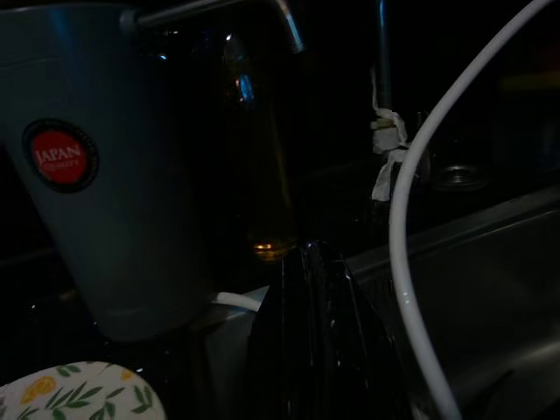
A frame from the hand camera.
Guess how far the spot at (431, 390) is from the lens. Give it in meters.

0.200 meters

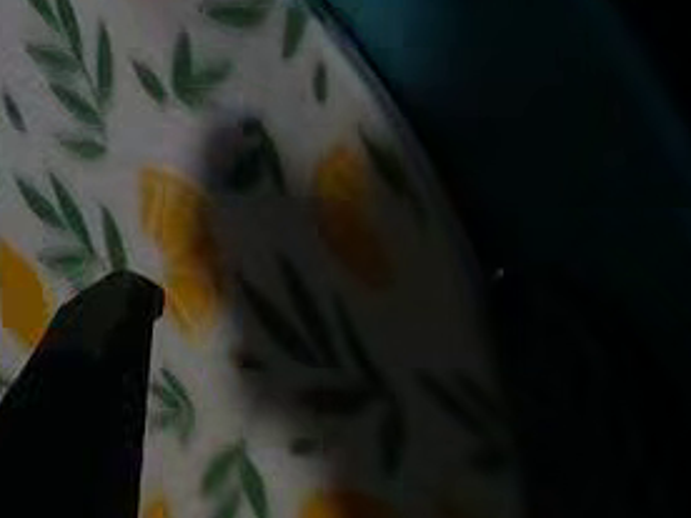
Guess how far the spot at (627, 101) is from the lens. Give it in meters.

0.099 meters

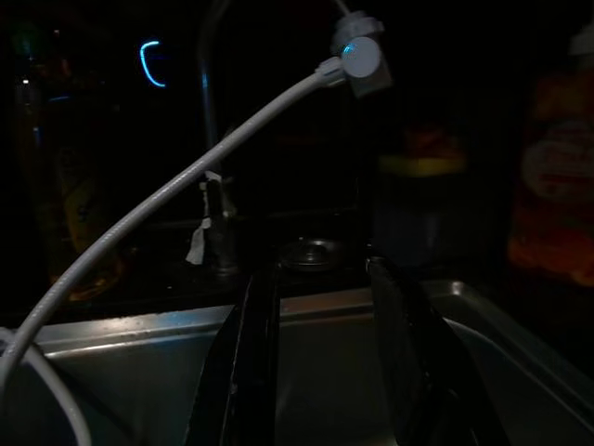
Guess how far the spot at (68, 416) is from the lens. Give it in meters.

0.324 meters

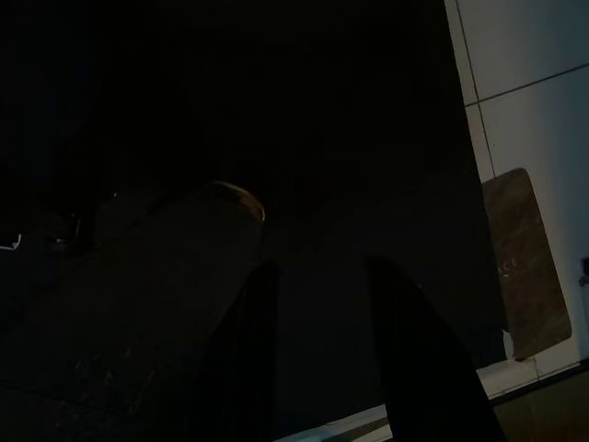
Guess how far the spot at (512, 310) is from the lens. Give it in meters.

0.829 meters

